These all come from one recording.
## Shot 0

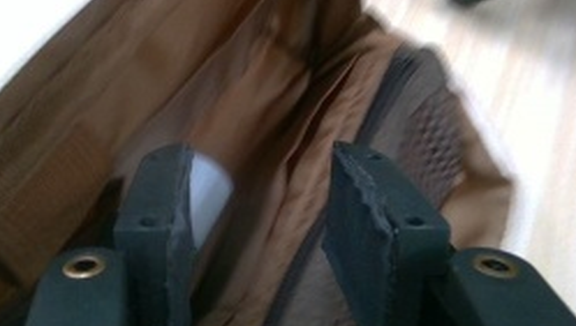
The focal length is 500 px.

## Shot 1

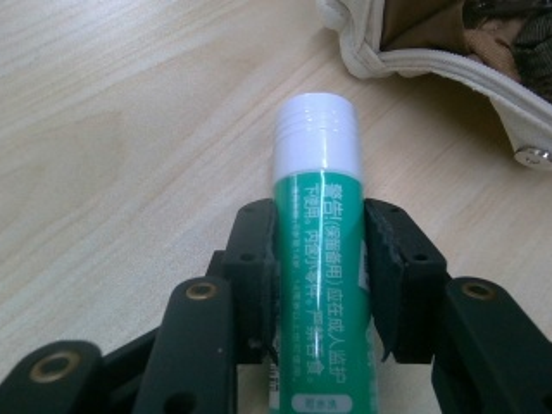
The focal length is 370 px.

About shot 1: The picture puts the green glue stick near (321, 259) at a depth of 8.5 centimeters.
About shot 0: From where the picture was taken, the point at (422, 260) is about 7.6 centimeters away.
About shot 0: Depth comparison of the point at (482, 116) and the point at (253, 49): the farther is the point at (482, 116).
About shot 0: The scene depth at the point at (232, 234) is 17.0 centimeters.
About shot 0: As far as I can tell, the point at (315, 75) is 20.6 centimeters from the camera.
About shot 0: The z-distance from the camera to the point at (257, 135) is 19.2 centimeters.
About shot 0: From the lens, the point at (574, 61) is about 26.5 centimeters away.
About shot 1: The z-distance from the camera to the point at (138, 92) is 13.4 centimeters.
